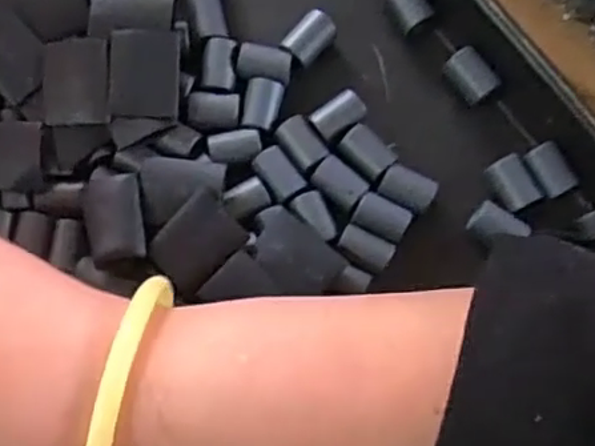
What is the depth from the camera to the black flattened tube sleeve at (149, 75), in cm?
28.7
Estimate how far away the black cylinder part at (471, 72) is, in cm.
29.3
